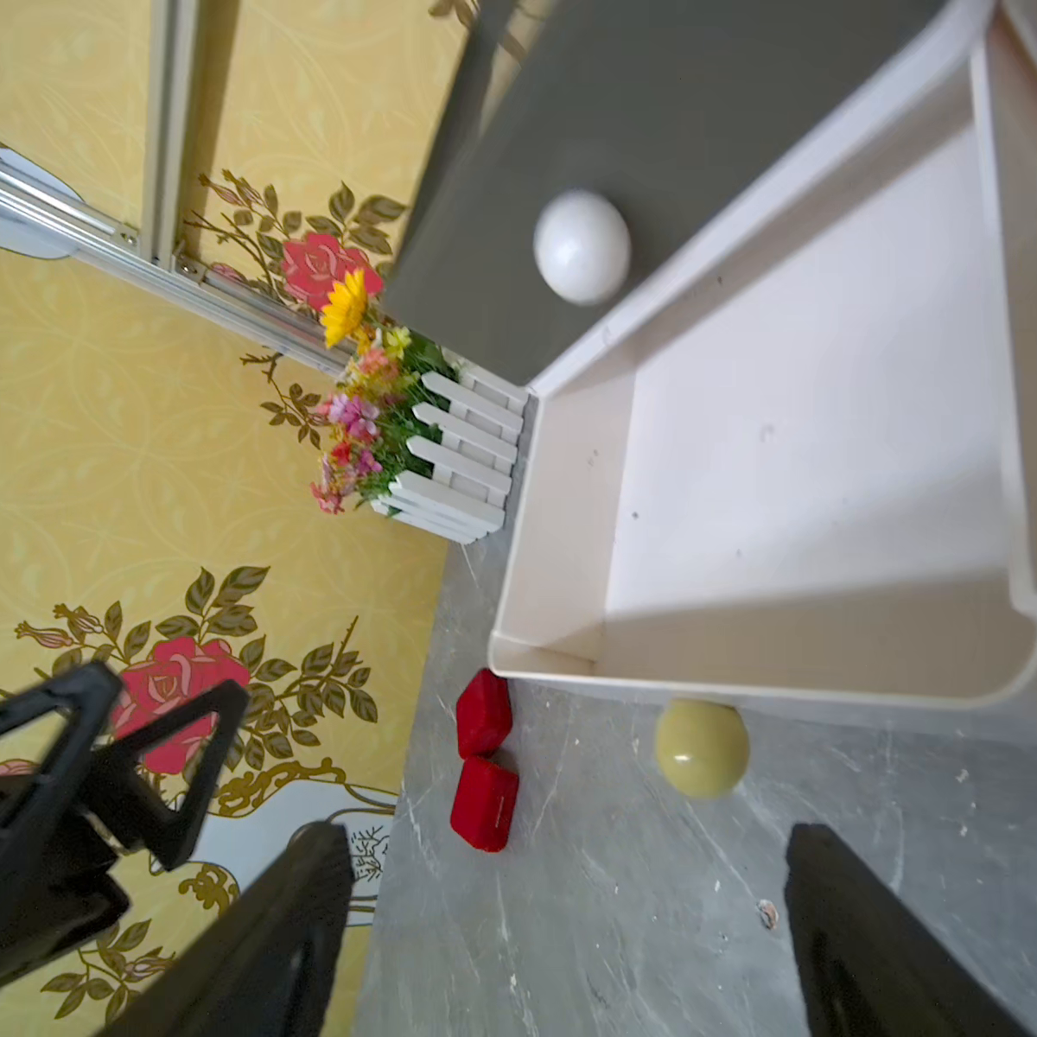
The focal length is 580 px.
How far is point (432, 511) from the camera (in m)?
0.61
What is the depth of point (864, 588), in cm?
17.3
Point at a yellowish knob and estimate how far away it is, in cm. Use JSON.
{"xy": [700, 750], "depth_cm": 17.2}
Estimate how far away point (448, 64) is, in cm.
50.0
